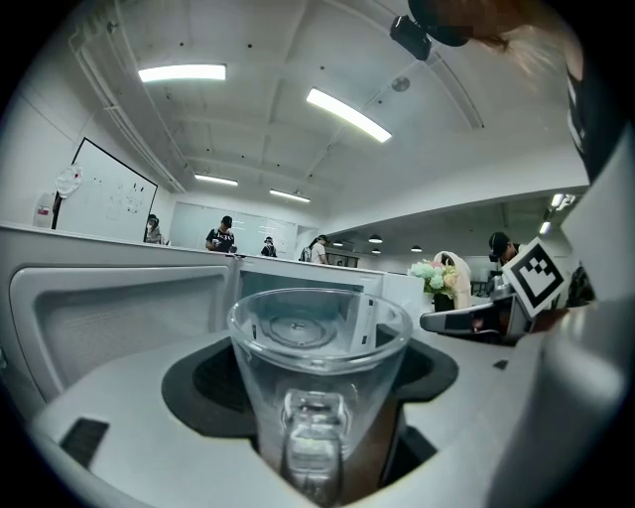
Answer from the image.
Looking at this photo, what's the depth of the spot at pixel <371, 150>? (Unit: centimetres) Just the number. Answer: 303.8
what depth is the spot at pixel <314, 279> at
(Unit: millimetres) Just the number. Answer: 320
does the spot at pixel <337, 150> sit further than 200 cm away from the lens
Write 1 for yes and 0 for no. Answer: 1
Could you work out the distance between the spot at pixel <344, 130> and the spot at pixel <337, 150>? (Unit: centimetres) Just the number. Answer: 67.9
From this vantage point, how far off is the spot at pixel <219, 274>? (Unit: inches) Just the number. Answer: 9.7
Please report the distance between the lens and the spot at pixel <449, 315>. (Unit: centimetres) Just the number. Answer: 14.8
